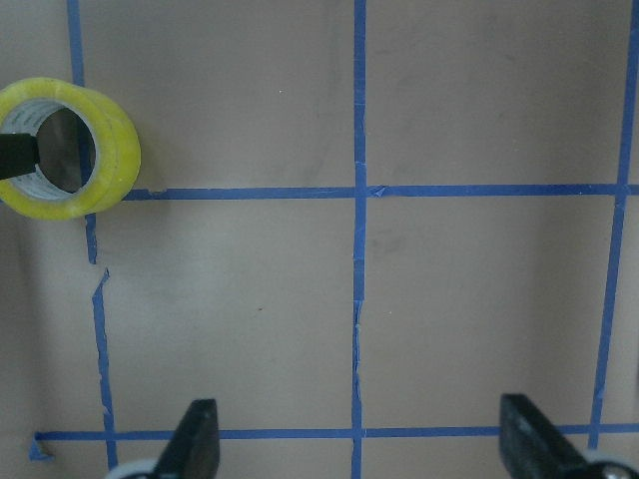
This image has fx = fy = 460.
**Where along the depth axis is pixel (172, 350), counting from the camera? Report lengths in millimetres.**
445 millimetres

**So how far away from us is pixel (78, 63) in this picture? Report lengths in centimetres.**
40 centimetres

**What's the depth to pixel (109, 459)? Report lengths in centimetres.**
47 centimetres

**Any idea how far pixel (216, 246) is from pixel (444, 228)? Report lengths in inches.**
8 inches

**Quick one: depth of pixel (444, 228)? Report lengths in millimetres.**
425 millimetres

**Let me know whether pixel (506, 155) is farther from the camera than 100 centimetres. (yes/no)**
no

